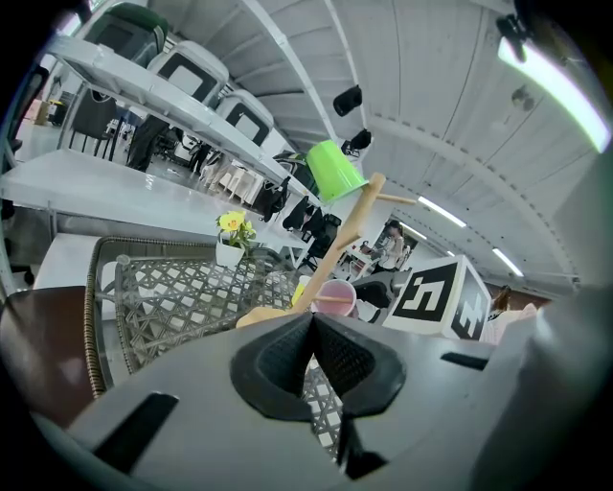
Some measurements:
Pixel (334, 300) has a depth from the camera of 9 in.
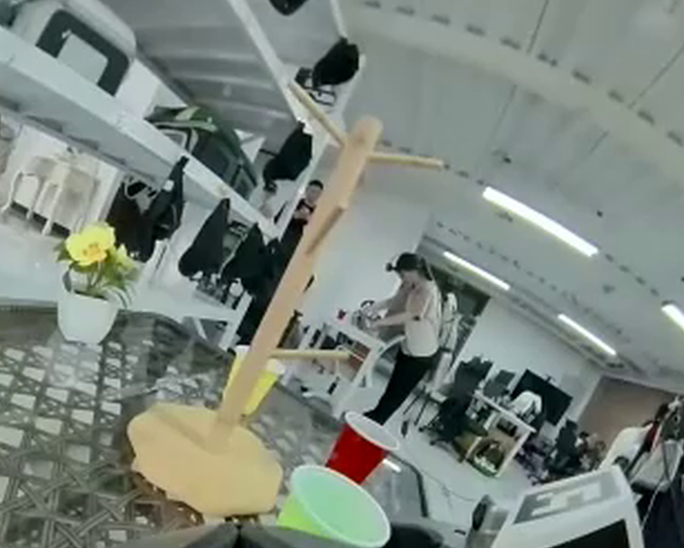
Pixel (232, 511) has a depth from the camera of 8 in.
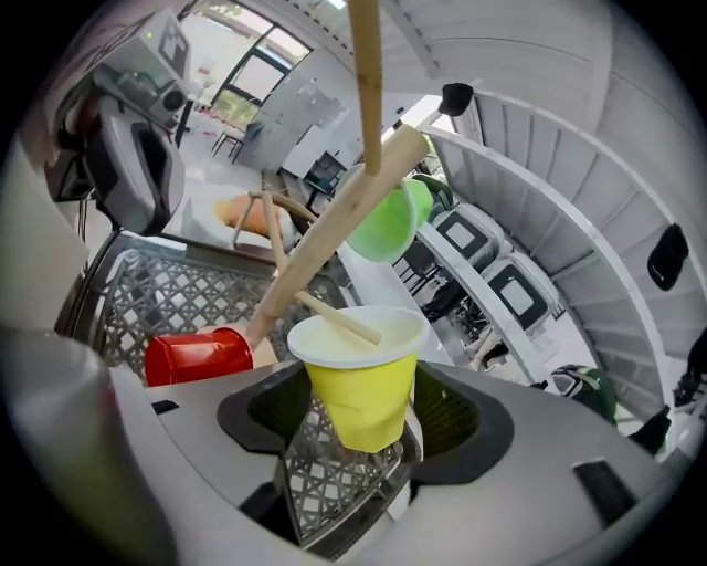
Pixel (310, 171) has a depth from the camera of 127 in.
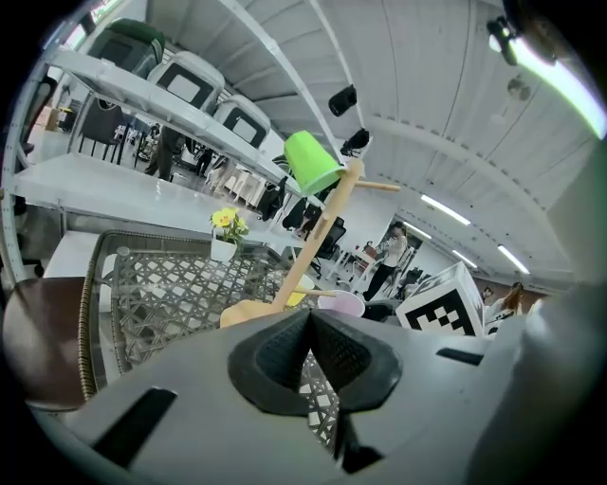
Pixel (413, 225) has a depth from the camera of 168 in.
